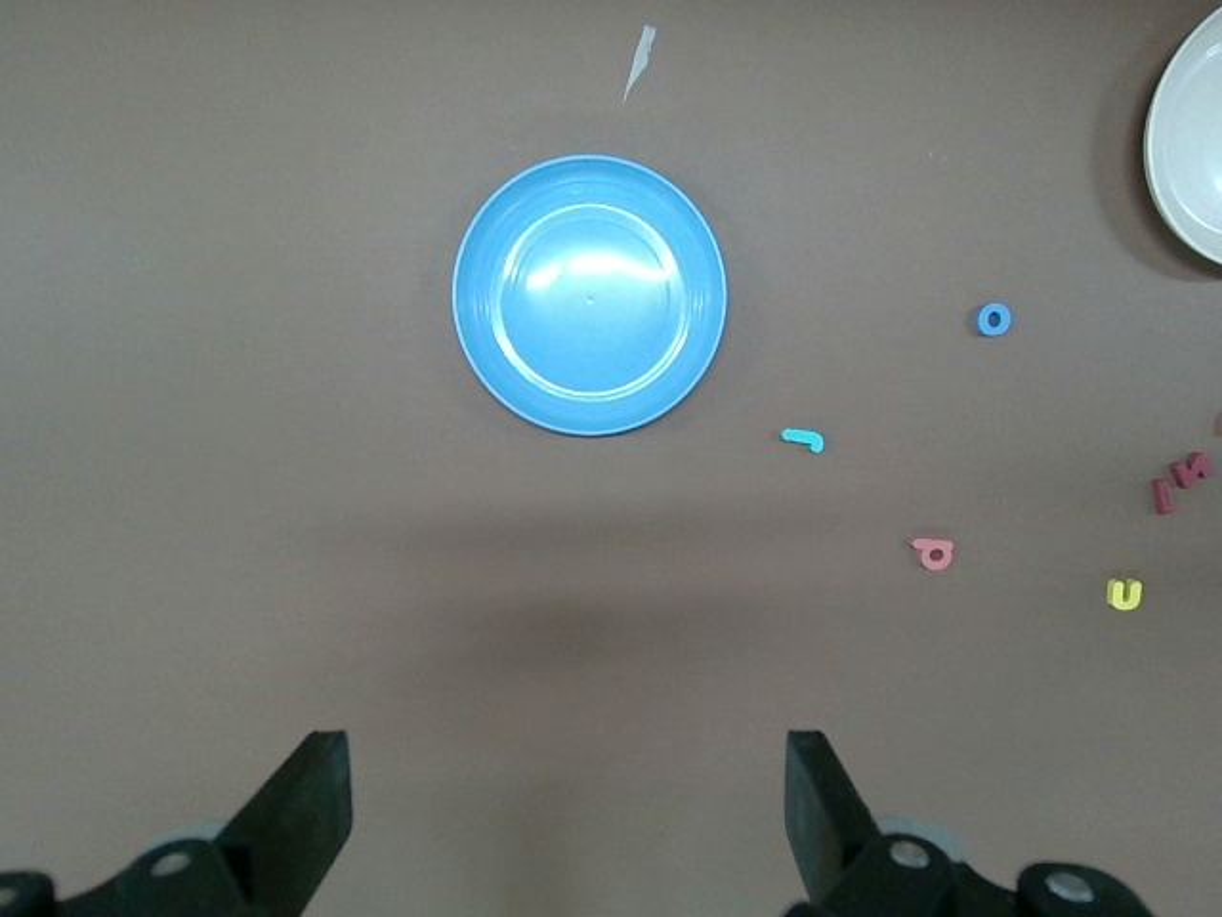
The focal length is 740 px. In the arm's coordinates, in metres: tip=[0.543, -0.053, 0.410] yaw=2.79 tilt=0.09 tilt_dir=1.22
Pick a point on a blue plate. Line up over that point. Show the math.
Blue plate: pixel (587, 272)
Where the gripper would land: (603, 452)
Offset right in the picture ≈ -0.008 m
Offset up in the picture ≈ 0.135 m
Picture right, in the arm's axes = (cos(yaw), sin(yaw)) = (cos(2.79), sin(2.79)) = (-0.939, 0.344)
Picture up, in the arm's axes = (-sin(yaw), cos(yaw)) = (-0.344, -0.939)
Move = offset right × picture right + offset up × picture up = -0.008 × (-0.939, 0.344) + 0.135 × (-0.344, -0.939) = (-0.039, -0.130) m
Goal = tip + move = (0.543, -0.053) + (-0.039, -0.130) = (0.504, -0.183) m
Distance to move = √((-0.039)² + (-0.130)²) = 0.136 m
Lined up to begin with (within 0.02 m)? 0.136 ≥ 0.02, so no
